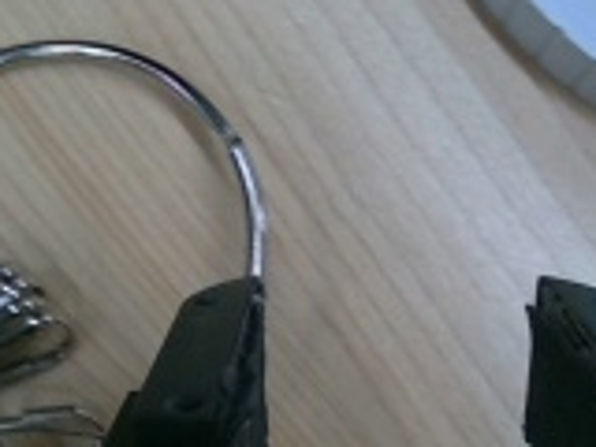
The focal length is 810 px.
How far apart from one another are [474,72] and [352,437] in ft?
0.265

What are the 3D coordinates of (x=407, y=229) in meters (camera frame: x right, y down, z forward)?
(0.023, 0.001, 0.169)

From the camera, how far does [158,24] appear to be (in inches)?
6.92

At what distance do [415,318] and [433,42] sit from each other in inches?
2.30

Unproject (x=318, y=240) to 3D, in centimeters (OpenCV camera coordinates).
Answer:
(0.4, 0.4, 16.9)

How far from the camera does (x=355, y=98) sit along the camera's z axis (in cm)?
17.3

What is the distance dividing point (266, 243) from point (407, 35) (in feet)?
0.176

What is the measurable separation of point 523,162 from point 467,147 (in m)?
0.012

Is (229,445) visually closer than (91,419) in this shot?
Yes

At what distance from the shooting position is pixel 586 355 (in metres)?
0.086

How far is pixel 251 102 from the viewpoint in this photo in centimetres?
17.3

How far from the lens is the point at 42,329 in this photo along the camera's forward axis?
0.160 metres

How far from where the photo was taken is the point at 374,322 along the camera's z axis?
16.6 centimetres

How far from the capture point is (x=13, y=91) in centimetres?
17.4

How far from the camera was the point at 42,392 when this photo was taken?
164 mm

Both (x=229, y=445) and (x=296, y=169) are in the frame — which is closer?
(x=229, y=445)

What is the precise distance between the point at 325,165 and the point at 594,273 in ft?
0.198

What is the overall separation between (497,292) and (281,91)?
6.2 cm

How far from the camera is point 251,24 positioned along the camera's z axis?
17.6 centimetres

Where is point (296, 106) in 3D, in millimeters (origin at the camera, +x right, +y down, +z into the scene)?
(0, -24, 173)
